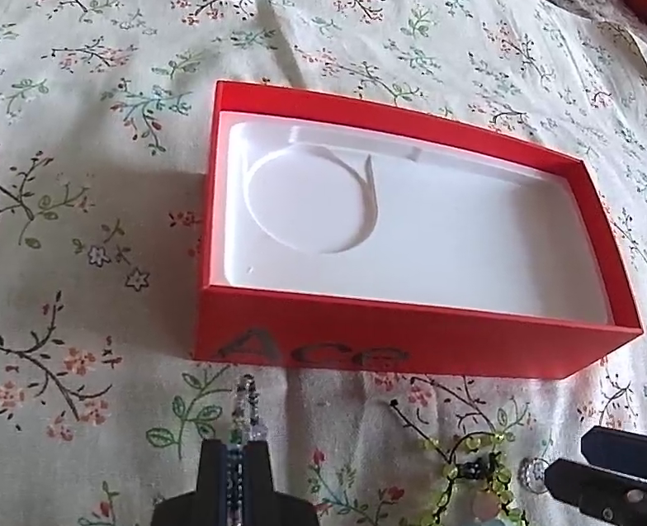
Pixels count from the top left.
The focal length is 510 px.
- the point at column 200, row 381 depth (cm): 17.8
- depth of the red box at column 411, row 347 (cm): 18.0
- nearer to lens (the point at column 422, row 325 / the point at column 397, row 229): point at column 422, row 325
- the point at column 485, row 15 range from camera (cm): 41.3
